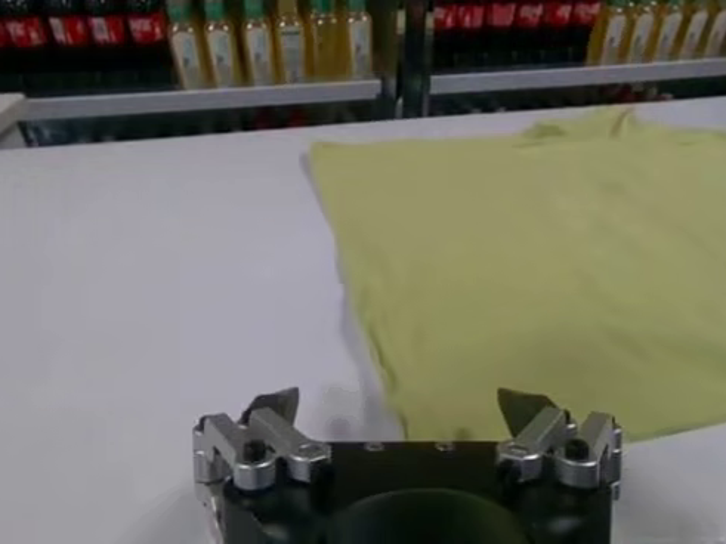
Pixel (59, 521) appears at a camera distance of 0.207 meters.
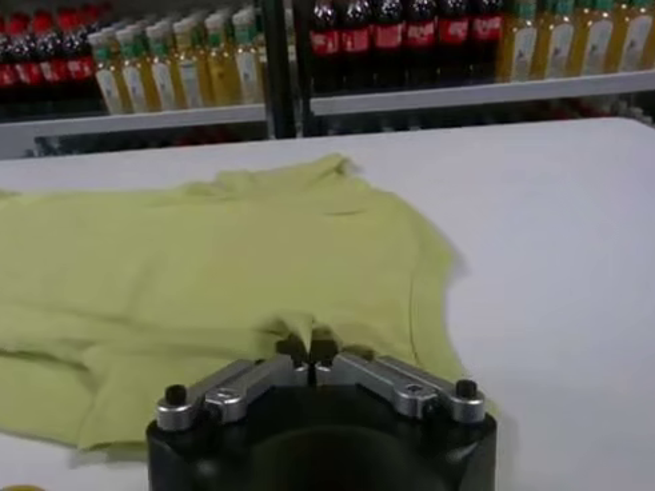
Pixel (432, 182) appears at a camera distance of 0.466 meters.
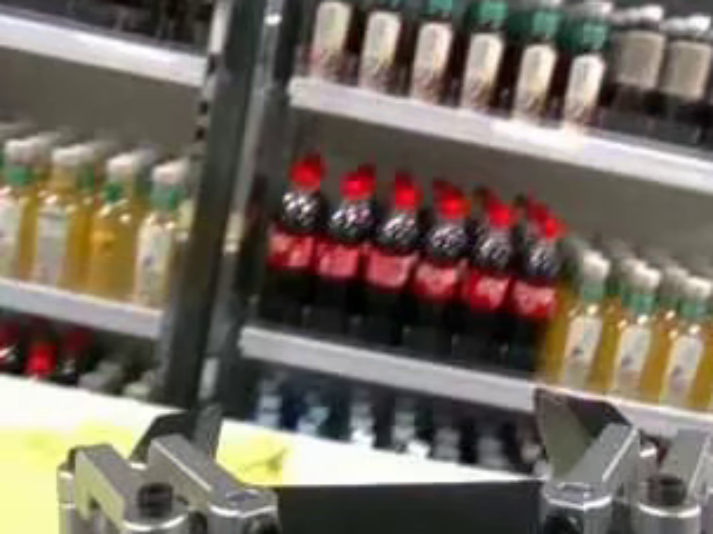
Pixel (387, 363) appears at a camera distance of 0.986 meters.
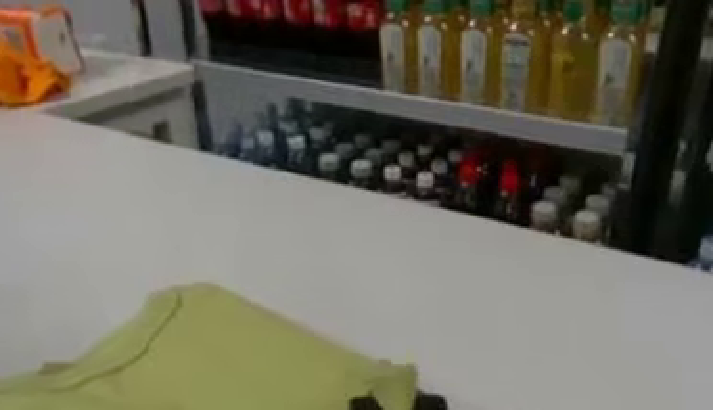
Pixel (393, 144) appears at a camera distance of 1.292 meters.
